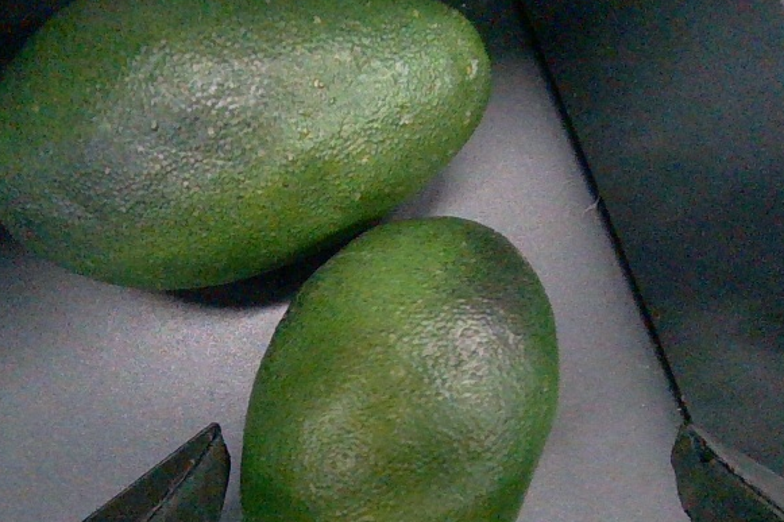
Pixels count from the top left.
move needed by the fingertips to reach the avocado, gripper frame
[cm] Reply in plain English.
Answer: That's 0.7 cm left, 1.0 cm up and 1.0 cm back.
